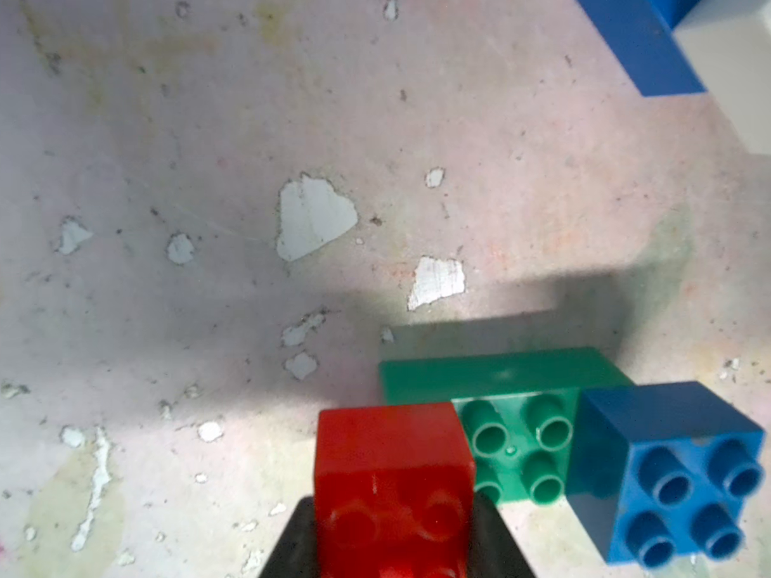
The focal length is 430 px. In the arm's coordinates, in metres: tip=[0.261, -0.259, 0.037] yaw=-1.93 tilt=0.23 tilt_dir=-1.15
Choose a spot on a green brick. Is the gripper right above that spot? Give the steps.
Green brick: at (515, 436)
Going straight down, the gripper lands at: (394, 500)
Offset right in the picture ≈ 0.030 m
Offset up in the picture ≈ 0.007 m
Picture right, in the arm's axes = (cos(yaw), sin(yaw)) = (cos(-1.93), sin(-1.93)) = (-0.352, -0.936)
Picture up, in the arm's axes = (-sin(yaw), cos(yaw)) = (0.936, -0.352)
Move = offset right × picture right + offset up × picture up = 0.030 × (-0.352, -0.936) + 0.007 × (0.936, -0.352) = (-0.004, -0.031) m
New position = tip + move = (0.261, -0.259) + (-0.004, -0.031) = (0.257, -0.290) m
Length of the move = √((-0.004)² + (-0.031)²) = 0.031 m
Lined up (within 0.02 m)? 0.031 ≥ 0.02, so no
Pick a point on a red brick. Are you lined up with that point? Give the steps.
Red brick: at (390, 457)
Going straight down, the gripper lands at: (394, 500)
Offset right in the picture ≈ -0.002 m
Offset up in the picture ≈ 0.019 m
Picture right, in the arm's axes = (cos(yaw), sin(yaw)) = (cos(-1.93), sin(-1.93)) = (-0.352, -0.936)
Picture up, in the arm's axes = (-sin(yaw), cos(yaw)) = (0.936, -0.352)
Move = offset right × picture right + offset up × picture up = -0.002 × (-0.352, -0.936) + 0.019 × (0.936, -0.352) = (0.018, -0.005) m
New position = tip + move = (0.261, -0.259) + (0.018, -0.005) = (0.279, -0.264) m
Length of the move = √(0.018² + (-0.005)²) = 0.019 m
Lined up (within 0.02 m)? 0.019 < 0.02, so yes
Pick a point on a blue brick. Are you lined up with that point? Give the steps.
Blue brick: at (667, 469)
Going straight down, the gripper lands at: (394, 500)
Offset right in the picture ≈ 0.054 m
Offset up in the picture ≈ 0.014 m
Picture right, in the arm's axes = (cos(yaw), sin(yaw)) = (cos(-1.93), sin(-1.93)) = (-0.352, -0.936)
Picture up, in the arm's axes = (-sin(yaw), cos(yaw)) = (0.936, -0.352)
Move = offset right × picture right + offset up × picture up = 0.054 × (-0.352, -0.936) + 0.014 × (0.936, -0.352) = (-0.006, -0.055) m
New position = tip + move = (0.261, -0.259) + (-0.006, -0.055) = (0.255, -0.314) m
Length of the move = √((-0.006)² + (-0.055)²) = 0.055 m
Lined up (within 0.02 m)? 0.055 ≥ 0.02, so no
